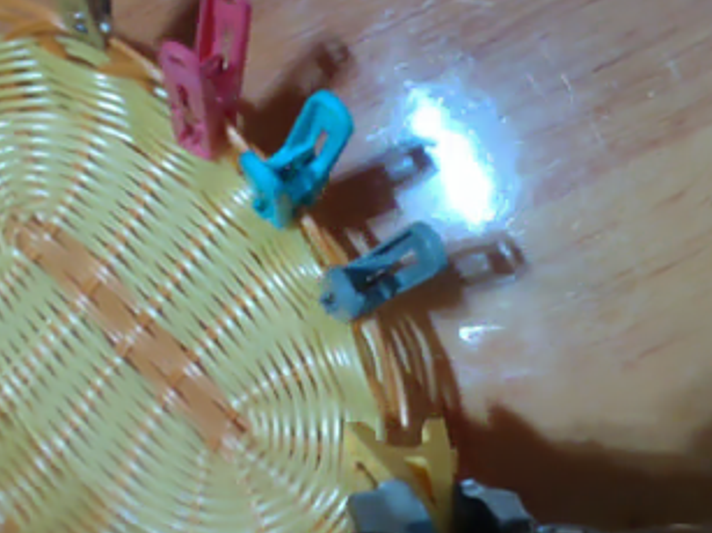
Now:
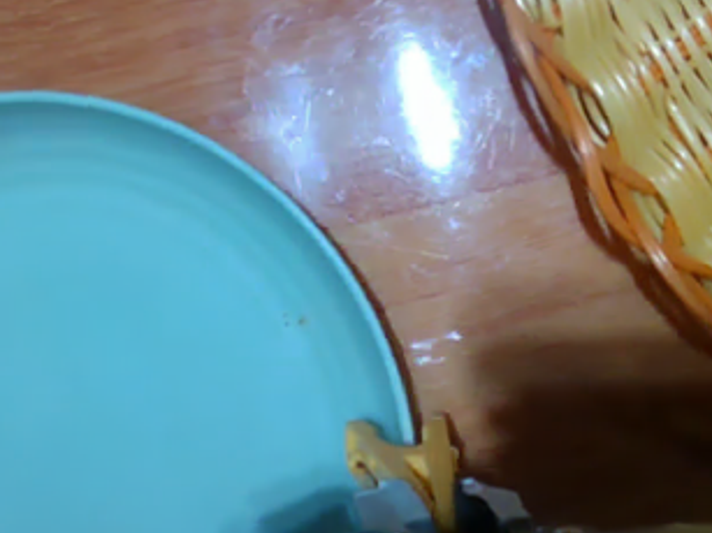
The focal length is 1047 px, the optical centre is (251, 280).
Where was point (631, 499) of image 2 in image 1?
out of view
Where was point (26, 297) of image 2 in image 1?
out of view
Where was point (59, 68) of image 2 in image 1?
out of view
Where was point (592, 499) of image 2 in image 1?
out of view
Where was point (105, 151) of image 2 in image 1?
out of view
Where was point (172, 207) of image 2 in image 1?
out of view
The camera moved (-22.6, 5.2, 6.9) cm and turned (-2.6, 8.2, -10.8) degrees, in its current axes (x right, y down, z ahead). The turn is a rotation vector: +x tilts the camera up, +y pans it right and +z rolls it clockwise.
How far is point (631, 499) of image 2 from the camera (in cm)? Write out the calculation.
Match in image 1: out of view, so can't triangulate
Depth by eye ≈ 26.9 cm
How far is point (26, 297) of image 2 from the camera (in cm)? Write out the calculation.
Match in image 1: out of view, so can't triangulate
Depth by eye ≈ 29.4 cm
